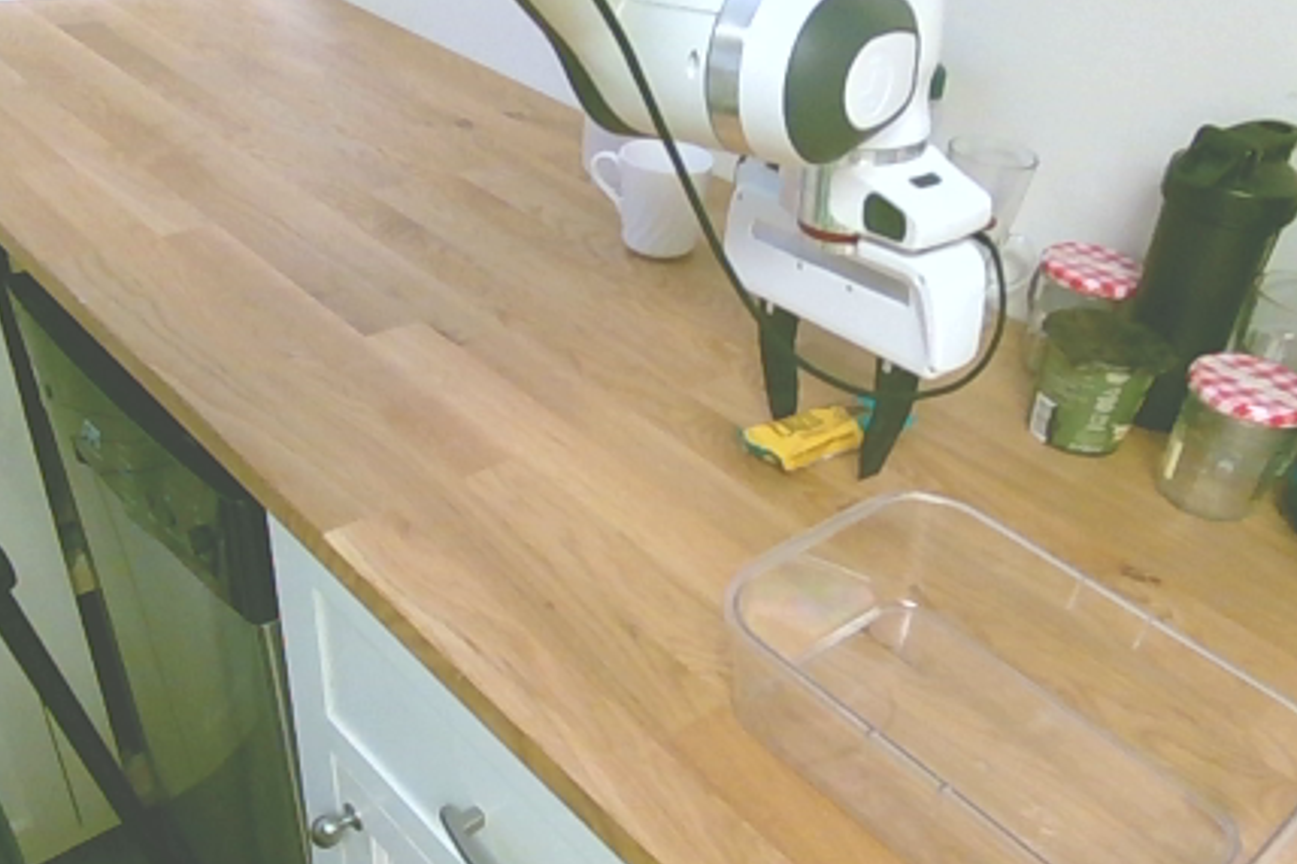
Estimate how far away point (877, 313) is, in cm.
71.3
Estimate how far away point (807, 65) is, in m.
0.560
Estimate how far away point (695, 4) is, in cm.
58.7
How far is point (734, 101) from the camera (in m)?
0.584
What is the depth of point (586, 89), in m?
0.637
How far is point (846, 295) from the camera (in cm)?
72.9
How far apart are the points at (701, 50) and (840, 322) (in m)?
0.211
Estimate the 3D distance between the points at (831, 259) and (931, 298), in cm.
8.9
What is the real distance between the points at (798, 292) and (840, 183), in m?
0.103
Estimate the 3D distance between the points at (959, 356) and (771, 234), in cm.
15.7
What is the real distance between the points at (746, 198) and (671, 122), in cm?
16.1
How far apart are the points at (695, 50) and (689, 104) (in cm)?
2.7
